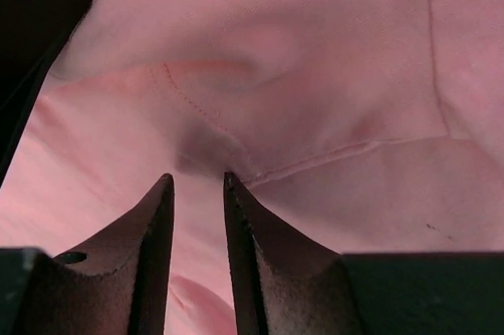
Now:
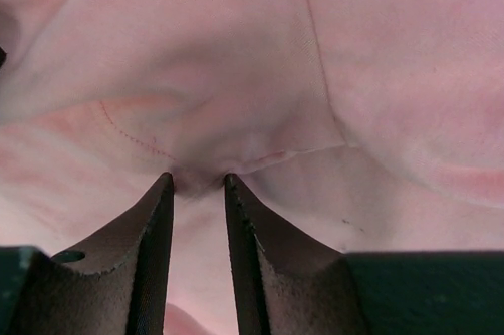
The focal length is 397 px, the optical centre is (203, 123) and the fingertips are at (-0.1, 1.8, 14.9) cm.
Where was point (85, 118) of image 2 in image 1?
[146, 81]
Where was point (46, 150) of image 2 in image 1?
[100, 113]
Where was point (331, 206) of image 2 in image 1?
[415, 208]
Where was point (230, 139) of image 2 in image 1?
[305, 121]
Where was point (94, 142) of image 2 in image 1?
[153, 109]
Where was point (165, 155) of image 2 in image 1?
[227, 132]
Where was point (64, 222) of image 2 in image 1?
[111, 193]
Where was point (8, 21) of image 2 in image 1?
out of view
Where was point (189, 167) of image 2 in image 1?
[251, 149]
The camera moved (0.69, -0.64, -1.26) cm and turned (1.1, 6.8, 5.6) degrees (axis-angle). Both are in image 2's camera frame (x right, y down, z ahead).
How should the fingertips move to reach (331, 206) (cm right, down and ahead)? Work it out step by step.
Same point in image 1: (415, 208)
Lens distortion: small
Without the rotation = (415, 208) rotated by (-1.1, -6.8, -5.6) degrees = (366, 193)
Parallax in x = 366 - 331 = 35 px
Pixels from centre = 366 - 203 = 163 px
Depth = (focal length * move right - pixels from centre * move ahead) / parallax = (397 * 0.69 - 163 * (-1.26)) / 35 = (273.93 - (-205.38)) / 35 = 479.31 / 35 = 13.7 cm
Right of the camera = (x - centre x) * depth / focal length = (331 - 203) * 13.7 / 397 = 4.4 cm
Down from the camera = (y - centre y) * depth / focal length = (206 - 123) * 13.7 / 397 = 2.9 cm
Offset = (right, down, depth) - fingertips = (4.4, 2.9, 13.7) - (-0.1, 1.8, 14.9) = (4.5, 1.1, -1.2) cm
Between the fingers? maybe
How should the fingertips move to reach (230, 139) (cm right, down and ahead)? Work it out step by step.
Same point in image 1: (305, 121)
Lens distortion: small
Without the rotation = (305, 121) rotated by (-1.1, -6.8, -5.6) degrees = (256, 121)
Parallax in x = 256 - 230 = 26 px
Pixels from centre = 256 - 203 = 53 px
Depth = (focal length * move right - pixels from centre * move ahead) / parallax = (397 * 0.69 - 53 * (-1.26)) / 26 = (273.93 - (-66.78)) / 26 = 340.71 / 26 = 13.1 cm
Right of the camera = (x - centre x) * depth / focal length = (230 - 203) * 13.1 / 397 = 0.9 cm
Down from the camera = (y - centre y) * depth / focal length = (139 - 123) * 13.1 / 397 = 0.5 cm
Offset = (right, down, depth) - fingertips = (0.9, 0.5, 13.1) - (-0.1, 1.8, 14.9) = (1.0, -1.3, -1.8) cm
Between the fingers? no
